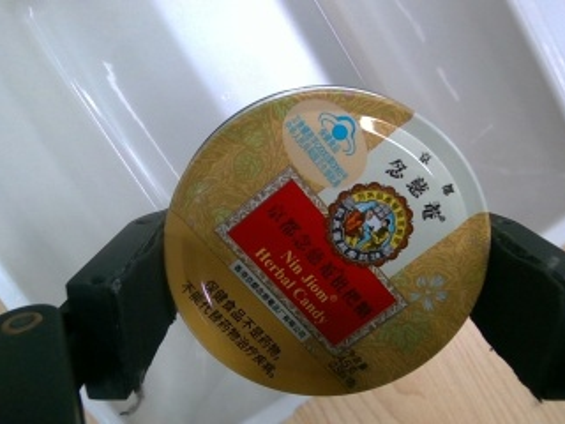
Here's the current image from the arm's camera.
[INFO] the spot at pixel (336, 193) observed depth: 3.0 inches
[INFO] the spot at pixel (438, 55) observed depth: 8.9 inches
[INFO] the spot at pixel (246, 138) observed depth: 3.0 inches
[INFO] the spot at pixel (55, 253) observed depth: 9.5 inches
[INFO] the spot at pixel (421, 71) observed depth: 9.1 inches
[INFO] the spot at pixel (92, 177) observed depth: 9.2 inches
